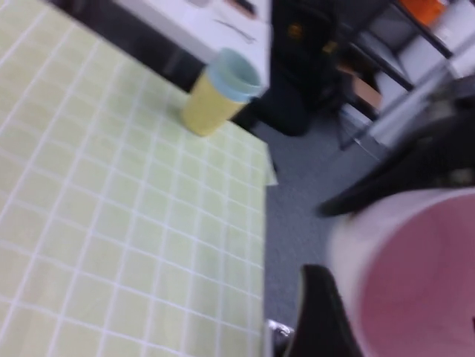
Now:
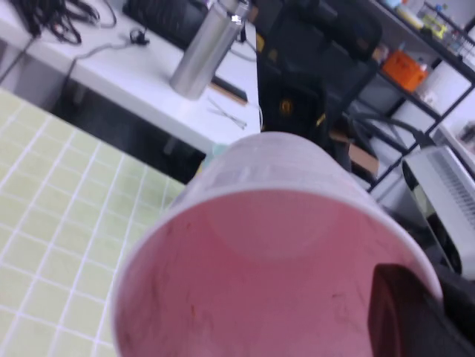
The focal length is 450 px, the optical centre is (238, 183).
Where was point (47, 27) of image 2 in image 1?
out of view
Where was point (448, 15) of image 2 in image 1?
out of view
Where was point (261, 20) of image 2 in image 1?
out of view
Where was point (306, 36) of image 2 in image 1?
out of view
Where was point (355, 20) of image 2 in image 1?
out of view
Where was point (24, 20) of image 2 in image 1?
out of view
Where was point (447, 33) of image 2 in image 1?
out of view
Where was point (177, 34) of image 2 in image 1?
out of view
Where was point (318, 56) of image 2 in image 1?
out of view
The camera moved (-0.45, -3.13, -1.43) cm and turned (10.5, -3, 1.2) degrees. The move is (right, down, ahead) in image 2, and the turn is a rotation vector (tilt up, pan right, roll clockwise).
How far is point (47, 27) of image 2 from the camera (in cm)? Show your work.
In image 1: out of view, so can't triangulate
Estimated depth ≈ 85.0 cm
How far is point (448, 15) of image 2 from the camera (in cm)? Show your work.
In image 1: out of view, so can't triangulate
Estimated depth ≈ 246.1 cm
